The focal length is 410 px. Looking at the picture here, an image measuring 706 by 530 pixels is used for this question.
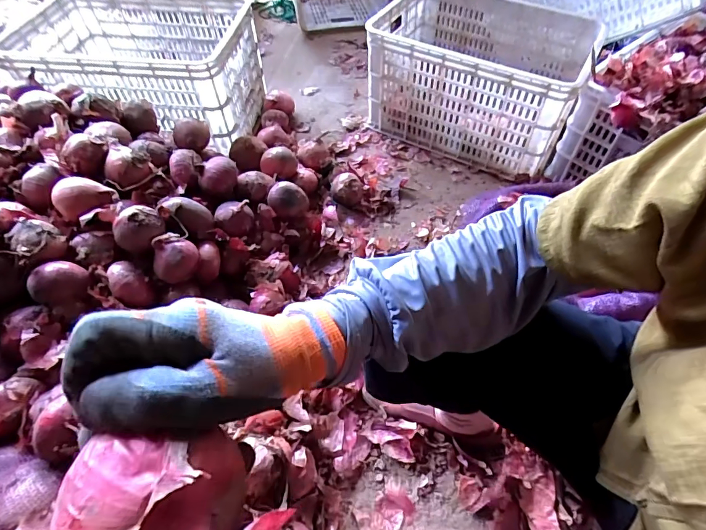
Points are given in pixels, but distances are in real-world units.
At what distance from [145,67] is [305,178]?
16.96 inches

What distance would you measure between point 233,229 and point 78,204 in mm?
267

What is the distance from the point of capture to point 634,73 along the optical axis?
0.782 metres

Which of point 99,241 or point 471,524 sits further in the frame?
point 99,241

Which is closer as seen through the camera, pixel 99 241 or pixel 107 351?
pixel 107 351

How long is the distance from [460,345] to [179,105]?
3.196 ft

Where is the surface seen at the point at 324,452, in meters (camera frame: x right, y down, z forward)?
(-0.045, 0.308, 0.692)

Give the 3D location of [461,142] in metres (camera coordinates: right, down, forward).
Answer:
(0.296, -0.331, 1.079)

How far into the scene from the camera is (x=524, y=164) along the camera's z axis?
1023 millimetres

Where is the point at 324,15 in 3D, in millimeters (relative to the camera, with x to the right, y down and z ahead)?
(-122, -1101, 1760)

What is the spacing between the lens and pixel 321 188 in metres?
1.044

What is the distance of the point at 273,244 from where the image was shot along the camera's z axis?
913 mm

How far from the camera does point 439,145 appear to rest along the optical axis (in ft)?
3.716

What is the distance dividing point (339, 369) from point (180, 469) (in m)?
0.105

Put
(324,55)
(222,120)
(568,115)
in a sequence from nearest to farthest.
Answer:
1. (568,115)
2. (222,120)
3. (324,55)

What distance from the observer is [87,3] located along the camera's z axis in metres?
1.190

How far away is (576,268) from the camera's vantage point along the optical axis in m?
0.288

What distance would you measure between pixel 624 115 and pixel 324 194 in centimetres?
68.2

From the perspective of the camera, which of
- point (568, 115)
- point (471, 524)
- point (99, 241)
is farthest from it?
point (568, 115)

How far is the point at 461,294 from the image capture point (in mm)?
300

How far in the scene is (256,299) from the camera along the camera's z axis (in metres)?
0.786

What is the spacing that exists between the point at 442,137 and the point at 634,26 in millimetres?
578

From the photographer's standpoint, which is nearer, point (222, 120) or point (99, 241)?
point (99, 241)
